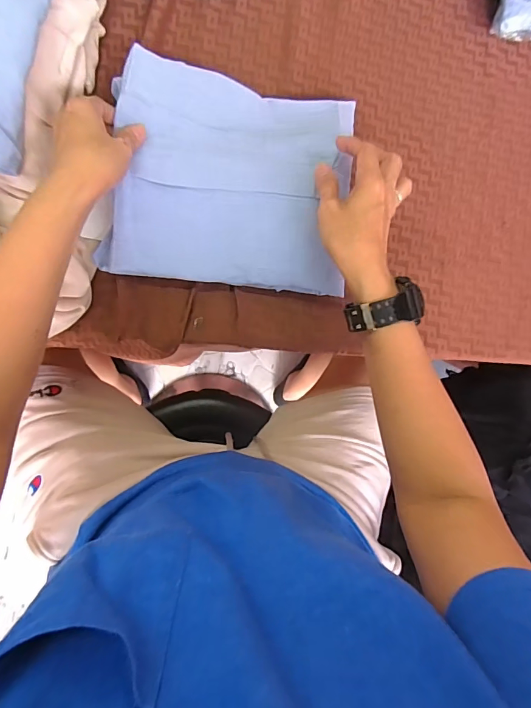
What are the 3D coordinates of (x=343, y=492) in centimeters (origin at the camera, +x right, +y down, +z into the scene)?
(10.2, 18.1, 53.5)

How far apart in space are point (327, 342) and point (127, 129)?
30.8cm

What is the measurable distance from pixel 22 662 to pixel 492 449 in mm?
534

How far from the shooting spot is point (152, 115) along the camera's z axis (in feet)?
1.381

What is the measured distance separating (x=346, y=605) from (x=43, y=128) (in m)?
0.469

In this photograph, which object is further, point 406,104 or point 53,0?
point 406,104

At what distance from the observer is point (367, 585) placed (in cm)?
26.2

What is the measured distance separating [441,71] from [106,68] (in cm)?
40.7

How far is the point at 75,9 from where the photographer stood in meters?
0.391

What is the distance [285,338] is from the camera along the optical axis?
47.6cm

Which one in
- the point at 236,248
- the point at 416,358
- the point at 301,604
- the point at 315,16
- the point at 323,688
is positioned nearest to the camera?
the point at 323,688

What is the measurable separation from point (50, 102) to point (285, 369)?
2.634ft

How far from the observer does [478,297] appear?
50.8 centimetres

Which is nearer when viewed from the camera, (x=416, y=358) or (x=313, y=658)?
(x=313, y=658)

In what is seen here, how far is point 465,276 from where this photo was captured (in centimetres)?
50.9

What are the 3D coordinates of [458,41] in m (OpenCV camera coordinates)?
(0.246, -0.399, 0.522)

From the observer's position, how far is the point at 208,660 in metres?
0.228

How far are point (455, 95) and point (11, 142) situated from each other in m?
0.510

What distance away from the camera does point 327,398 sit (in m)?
0.579

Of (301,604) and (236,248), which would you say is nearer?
(301,604)

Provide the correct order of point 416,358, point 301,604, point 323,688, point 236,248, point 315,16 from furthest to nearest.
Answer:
point 315,16 > point 236,248 > point 416,358 > point 301,604 > point 323,688

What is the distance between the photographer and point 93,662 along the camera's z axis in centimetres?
22.0

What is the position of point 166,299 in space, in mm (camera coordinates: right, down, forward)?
(-108, -60, 449)
